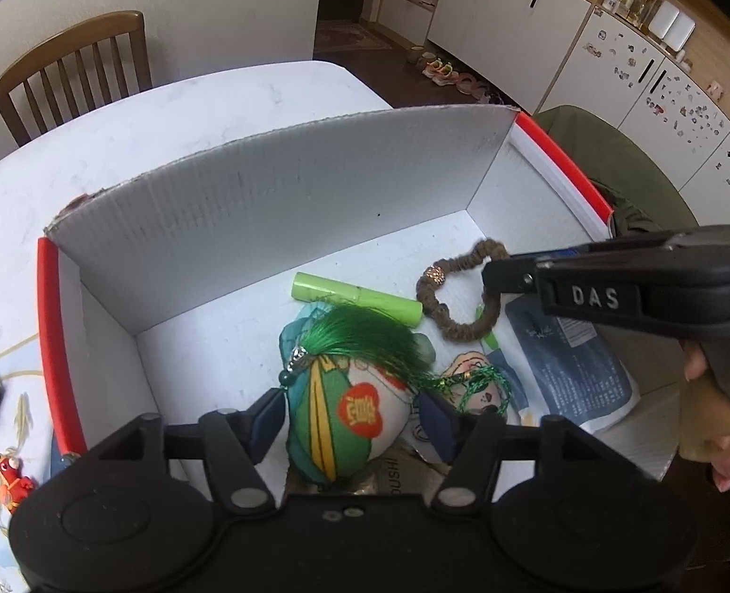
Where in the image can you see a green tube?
(353,300)

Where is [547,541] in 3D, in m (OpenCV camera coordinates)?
(0.031, 0.040, 0.042)

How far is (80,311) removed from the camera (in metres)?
0.106

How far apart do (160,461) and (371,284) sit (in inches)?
7.20

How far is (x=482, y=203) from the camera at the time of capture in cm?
26.5

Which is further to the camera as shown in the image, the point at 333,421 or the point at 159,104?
the point at 159,104

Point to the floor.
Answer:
(346, 32)

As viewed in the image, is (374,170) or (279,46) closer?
(374,170)

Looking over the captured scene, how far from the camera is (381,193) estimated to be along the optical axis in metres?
0.212

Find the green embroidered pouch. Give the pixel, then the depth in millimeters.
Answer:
[343,418], 132 millimeters

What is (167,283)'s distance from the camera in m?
0.171

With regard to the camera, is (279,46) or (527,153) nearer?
(527,153)

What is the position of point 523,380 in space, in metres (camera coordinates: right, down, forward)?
(0.100, 0.052, 0.202)

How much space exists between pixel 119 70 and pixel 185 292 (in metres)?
0.906

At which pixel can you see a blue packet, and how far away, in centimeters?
(575, 370), 17.8 centimeters

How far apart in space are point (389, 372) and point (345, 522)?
0.093 metres

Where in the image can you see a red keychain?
(11, 479)

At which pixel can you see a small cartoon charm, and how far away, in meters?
(476, 385), 0.177 meters

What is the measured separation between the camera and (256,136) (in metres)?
0.134

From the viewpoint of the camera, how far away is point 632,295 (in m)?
0.080

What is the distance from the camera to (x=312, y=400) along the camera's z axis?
0.134 meters

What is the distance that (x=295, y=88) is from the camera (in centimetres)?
34.0

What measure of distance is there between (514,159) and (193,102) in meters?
0.323
